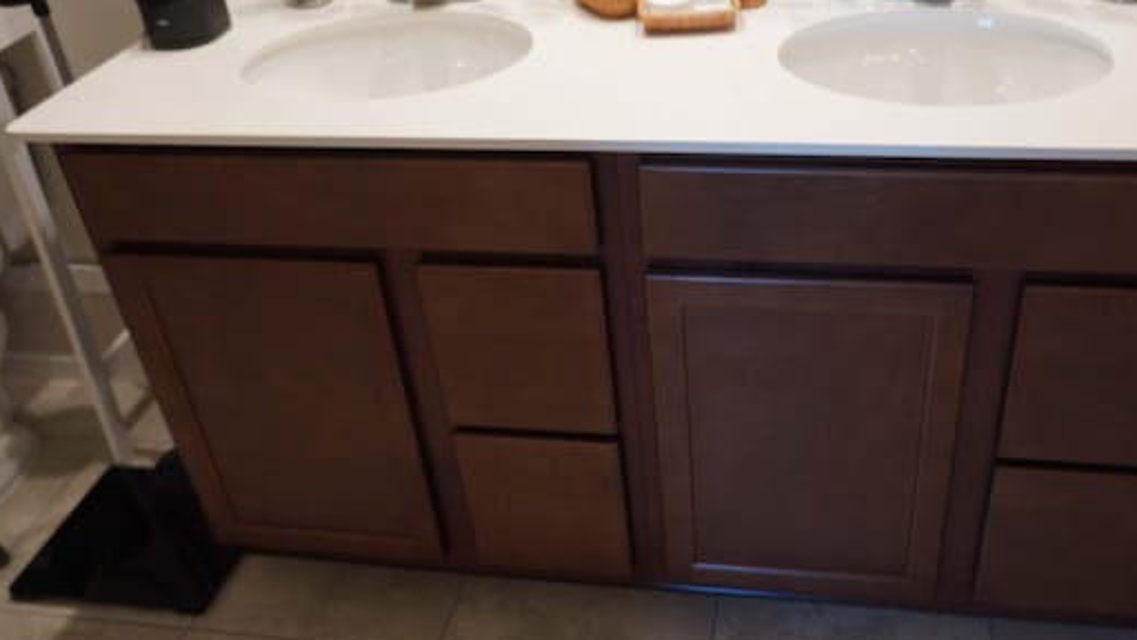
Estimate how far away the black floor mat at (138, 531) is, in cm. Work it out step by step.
Edges: (26, 564), (238, 563)
Actual size ≈ 33.9 cm
Size in pixels = √((238 - 26)² + (564 - 563)²) = 212 px
Focal length ≈ 1070 px
Distance from the camera = focal length · actual size / size in pixels = 1070 · 33.9 / 212 = 171.1 cm
